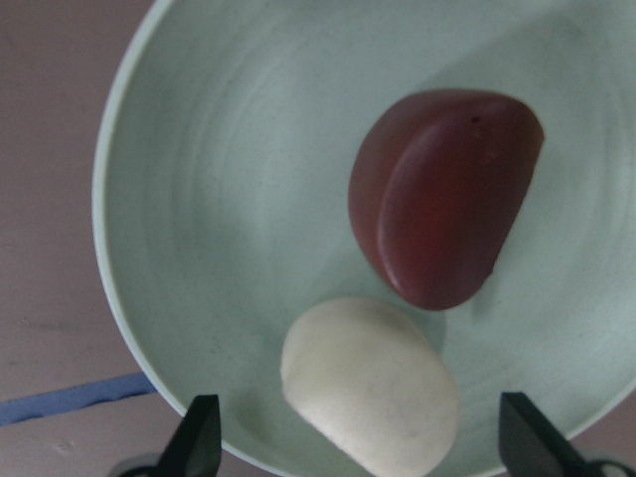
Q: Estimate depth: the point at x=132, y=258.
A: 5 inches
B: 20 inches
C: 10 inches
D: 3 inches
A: A
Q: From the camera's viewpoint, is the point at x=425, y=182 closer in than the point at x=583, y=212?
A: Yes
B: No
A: A
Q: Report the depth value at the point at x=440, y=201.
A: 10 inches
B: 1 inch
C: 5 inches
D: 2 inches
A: C
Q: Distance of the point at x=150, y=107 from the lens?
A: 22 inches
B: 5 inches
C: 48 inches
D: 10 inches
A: B
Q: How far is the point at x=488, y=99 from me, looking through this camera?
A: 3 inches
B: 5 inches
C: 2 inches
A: B
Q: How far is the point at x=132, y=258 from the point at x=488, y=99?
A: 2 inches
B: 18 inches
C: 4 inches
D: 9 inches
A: C
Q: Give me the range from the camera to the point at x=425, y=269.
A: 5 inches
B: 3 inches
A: A
